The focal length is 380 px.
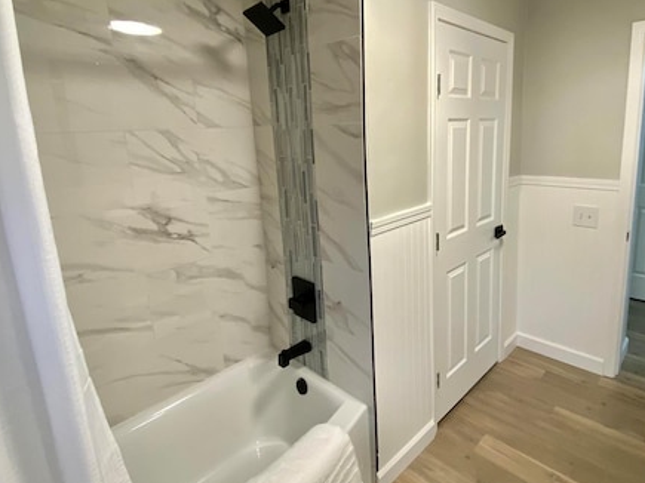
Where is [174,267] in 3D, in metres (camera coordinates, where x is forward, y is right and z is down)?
(1.73, -0.61, 0.09)

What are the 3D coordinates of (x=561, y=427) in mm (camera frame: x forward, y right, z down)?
(1872, 1215, 926)

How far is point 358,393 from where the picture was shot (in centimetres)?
163

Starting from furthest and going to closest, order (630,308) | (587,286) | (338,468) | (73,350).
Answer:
1. (630,308)
2. (587,286)
3. (338,468)
4. (73,350)

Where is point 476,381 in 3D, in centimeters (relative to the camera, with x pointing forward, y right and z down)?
(224, 93, 81)

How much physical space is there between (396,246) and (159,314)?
1.03 metres

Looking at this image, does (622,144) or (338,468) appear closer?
(338,468)

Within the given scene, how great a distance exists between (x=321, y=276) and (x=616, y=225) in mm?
1653

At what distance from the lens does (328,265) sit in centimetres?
162

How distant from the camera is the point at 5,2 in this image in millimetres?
638

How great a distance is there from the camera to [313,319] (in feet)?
5.76

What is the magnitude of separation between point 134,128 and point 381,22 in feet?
3.36

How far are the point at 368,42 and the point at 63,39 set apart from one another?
1038mm

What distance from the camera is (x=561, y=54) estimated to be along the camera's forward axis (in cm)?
189

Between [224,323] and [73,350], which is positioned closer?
[73,350]

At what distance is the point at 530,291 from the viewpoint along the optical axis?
2378 millimetres

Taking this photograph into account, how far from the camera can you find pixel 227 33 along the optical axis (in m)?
1.69

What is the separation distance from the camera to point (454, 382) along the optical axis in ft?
6.68

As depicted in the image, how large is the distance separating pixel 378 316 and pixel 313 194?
561 millimetres

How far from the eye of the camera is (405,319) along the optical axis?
5.31ft

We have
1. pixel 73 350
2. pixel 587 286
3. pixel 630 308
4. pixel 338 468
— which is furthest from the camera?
pixel 630 308

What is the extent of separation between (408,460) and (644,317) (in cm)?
232
